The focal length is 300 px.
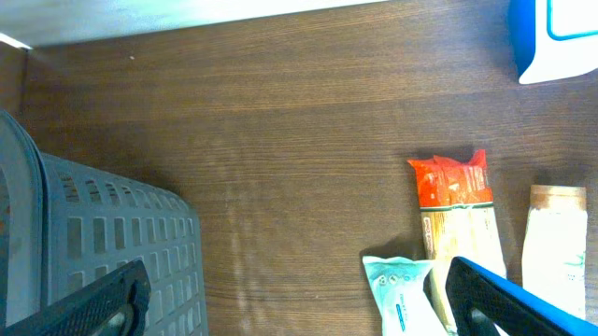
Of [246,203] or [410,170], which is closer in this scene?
[410,170]

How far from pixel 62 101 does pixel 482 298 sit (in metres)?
0.65

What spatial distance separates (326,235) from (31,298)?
0.31 metres

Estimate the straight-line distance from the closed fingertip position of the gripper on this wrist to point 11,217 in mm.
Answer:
172

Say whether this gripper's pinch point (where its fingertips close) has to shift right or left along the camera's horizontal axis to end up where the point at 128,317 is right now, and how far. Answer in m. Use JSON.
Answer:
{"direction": "left", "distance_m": 0.047}

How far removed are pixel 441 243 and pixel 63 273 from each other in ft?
1.17

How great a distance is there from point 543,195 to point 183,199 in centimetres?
46.4

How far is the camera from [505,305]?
0.07 m

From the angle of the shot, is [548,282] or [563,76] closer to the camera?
[548,282]

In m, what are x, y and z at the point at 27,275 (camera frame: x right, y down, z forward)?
(-0.147, 0.058, 0.162)

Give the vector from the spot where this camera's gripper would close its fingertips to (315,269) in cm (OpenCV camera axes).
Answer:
(2.1, 10.1, 31.1)

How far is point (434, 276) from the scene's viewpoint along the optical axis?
355 mm

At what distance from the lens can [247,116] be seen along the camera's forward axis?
0.45 meters

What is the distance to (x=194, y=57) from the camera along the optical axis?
0.48 metres

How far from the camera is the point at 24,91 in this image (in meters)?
0.53

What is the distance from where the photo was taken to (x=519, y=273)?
0.36m

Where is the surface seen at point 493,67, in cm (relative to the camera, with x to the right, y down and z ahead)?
(25.8, -13.5, 40.1)

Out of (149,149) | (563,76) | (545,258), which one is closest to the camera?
(545,258)

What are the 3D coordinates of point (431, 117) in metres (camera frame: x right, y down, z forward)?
(0.176, -0.069, 0.406)

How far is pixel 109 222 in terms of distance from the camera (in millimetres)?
246

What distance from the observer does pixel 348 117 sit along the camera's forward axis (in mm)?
426

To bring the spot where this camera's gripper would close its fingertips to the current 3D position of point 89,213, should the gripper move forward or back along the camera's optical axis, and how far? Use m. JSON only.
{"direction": "forward", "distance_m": 0.130}

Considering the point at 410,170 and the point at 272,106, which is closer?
the point at 410,170

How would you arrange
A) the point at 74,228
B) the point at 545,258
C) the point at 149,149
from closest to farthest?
the point at 74,228
the point at 545,258
the point at 149,149

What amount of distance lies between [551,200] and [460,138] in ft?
0.39

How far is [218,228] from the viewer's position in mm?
437

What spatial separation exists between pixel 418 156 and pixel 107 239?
1.175 feet
